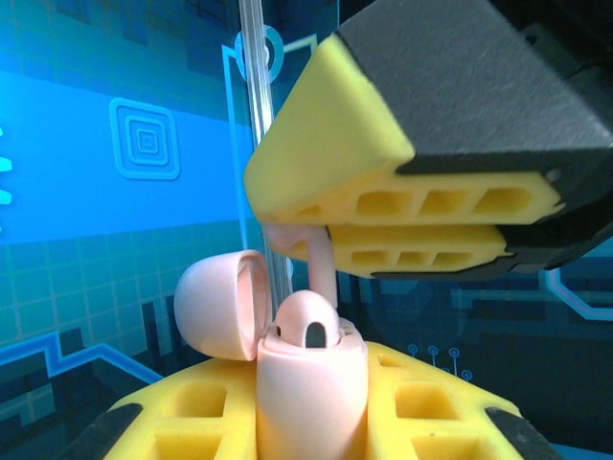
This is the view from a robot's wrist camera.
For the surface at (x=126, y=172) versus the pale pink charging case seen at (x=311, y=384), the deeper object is the surface at (x=126, y=172).
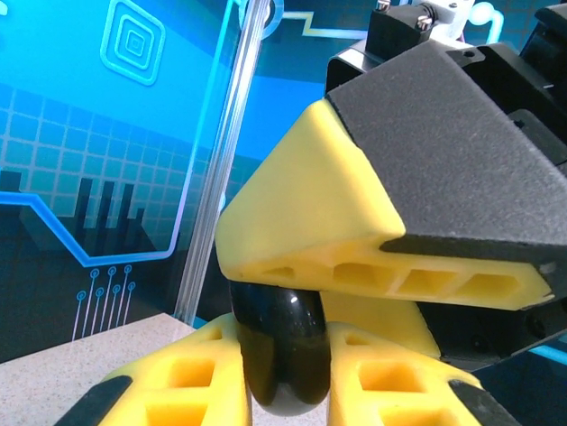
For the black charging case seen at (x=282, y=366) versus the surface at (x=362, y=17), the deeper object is the surface at (x=362, y=17).
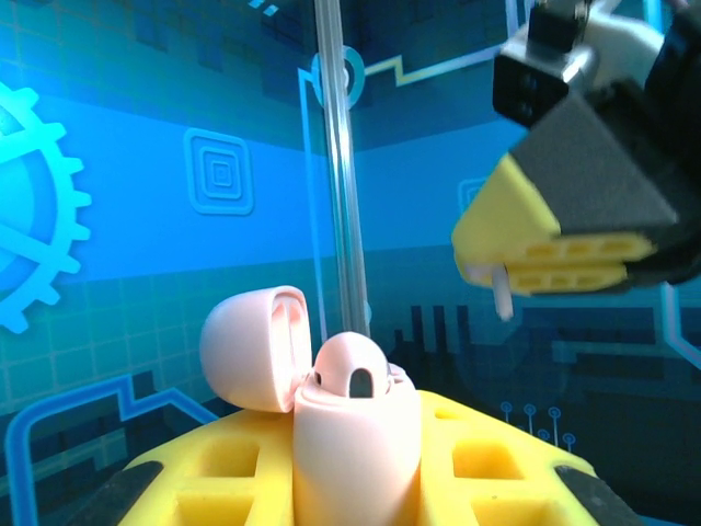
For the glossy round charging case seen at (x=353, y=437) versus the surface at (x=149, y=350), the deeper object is the surface at (x=149, y=350).
